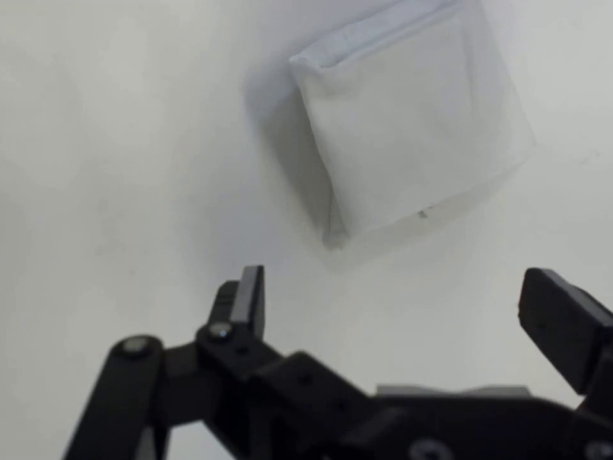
Estimate the camera's range to the point at (259, 189). I need it in cm.

41.0 centimetres

Estimate the camera's range to the point at (432, 66). I need it in cm.

36.4 centimetres

Estimate the camera's range to the point at (344, 56). I need it in cm.

36.9 centimetres

Estimate the camera's range to the point at (329, 315). I need it in cm.

46.7 centimetres

Estimate the camera's range to the point at (454, 202). I need it in cm.

43.8 centimetres

